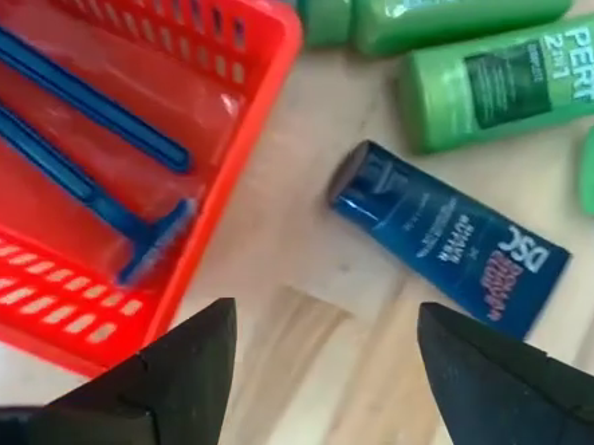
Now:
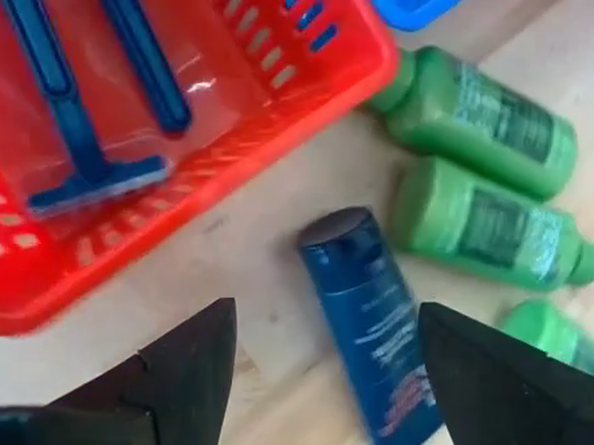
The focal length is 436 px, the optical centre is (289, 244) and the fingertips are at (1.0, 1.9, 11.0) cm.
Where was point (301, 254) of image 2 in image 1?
[338, 205]
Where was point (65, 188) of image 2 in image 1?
[135, 256]
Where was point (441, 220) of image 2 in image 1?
[445, 108]
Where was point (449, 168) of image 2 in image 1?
[431, 53]
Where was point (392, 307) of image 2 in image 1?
[435, 212]
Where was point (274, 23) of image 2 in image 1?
[201, 41]
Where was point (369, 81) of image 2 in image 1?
[285, 45]
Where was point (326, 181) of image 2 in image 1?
[330, 128]
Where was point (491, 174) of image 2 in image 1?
[483, 28]
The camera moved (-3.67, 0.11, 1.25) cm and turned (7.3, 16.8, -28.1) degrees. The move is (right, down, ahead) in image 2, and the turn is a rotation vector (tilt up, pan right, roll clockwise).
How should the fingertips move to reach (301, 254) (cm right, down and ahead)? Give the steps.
Match in image 1: (338, 205)
Lens distortion: small
Corrected for the turn = (338, 205) rotated by (-7.3, -16.8, 28.1) degrees = (213, 255)
Parallax in x = 213 − 301 = -88 px
Pixels from centre = 213 − 289 = -76 px
Depth = (focal length × move right − pixels from centre × move ahead) ÷ parallax = (436 × (-3.67) − (-76) × 1.25) ÷ (-88) = (-1600.12 − (-95)) ÷ (-88) = -1505.12 ÷ (-88) = 17.1 cm
Right of the camera = (x − centre x) × depth ÷ focal length = (301 − 289) × 17.1 ÷ 436 = 0.5 cm
Down from the camera = (y − centre y) × depth ÷ focal length = (254 − 244) × 17.1 ÷ 436 = 0.4 cm
Offset = (right, down, depth) − fingertips = (0.5, 0.4, 17.1) − (1.0, 1.9, 11.0) = (-0.5, -1.5, 6.1) cm
If I closed now, would that point be between the fingertips? no
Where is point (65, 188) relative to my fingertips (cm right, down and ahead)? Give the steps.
Match in image 1: (135, 256)
Lens distortion: small
Corrected for the turn = (135, 256) rotated by (-7.3, -16.8, 28.1) degrees = (-24, 196)
Parallax in x = -24 − 65 = -89 px
Pixels from centre = -24 − 289 = -313 px
Depth = (focal length × move right − pixels from centre × move ahead) ÷ parallax = (436 × (-3.67) − (-313) × 1.25) ÷ (-89) = (-1600.12 − (-391.25)) ÷ (-89) = -1208.87 ÷ (-89) = 13.6 cm
Right of the camera = (x − centre x) × depth ÷ focal length = (65 − 289) × 13.6 ÷ 436 = -7.0 cm
Down from the camera = (y − centre y) × depth ÷ focal length = (188 − 244) × 13.6 ÷ 436 = -1.7 cm
Offset = (right, down, depth) − fingertips = (-7.0, -1.7, 13.6) − (1.0, 1.9, 11.0) = (-8.0, -3.6, 2.6) cm
If I closed now, would that point be between the fingertips? no
